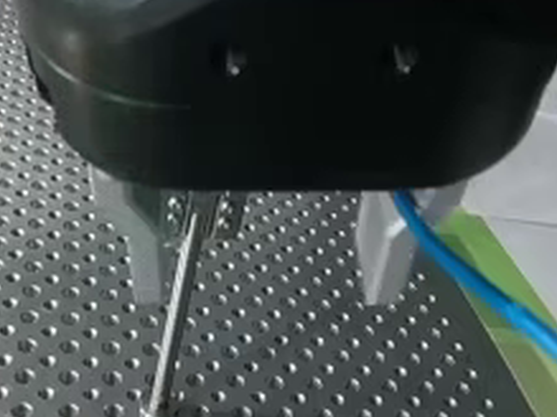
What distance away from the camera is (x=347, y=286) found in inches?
18.06

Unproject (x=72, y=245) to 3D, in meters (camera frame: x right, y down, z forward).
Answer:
(-0.117, 0.021, 0.430)

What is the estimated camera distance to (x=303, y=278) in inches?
17.79

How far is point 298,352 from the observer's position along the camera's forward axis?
40.1cm

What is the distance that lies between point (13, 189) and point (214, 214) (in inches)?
8.88

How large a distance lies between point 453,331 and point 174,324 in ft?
0.64

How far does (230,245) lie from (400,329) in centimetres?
11.0

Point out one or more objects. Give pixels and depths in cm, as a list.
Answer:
- green tape (550,380): 42.7 cm

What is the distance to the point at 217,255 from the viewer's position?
45.2 cm

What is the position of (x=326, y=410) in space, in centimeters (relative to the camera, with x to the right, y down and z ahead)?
(2.3, 9.7, 36.8)

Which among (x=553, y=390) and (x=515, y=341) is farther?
(x=515, y=341)

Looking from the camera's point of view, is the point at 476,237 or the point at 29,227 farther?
the point at 476,237

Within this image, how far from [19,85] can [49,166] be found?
0.375ft

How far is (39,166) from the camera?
48.9 centimetres

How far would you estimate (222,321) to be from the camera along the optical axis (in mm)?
406

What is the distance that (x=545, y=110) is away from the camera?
0.82 meters

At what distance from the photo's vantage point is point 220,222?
285mm

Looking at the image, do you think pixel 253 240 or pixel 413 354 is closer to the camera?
pixel 413 354
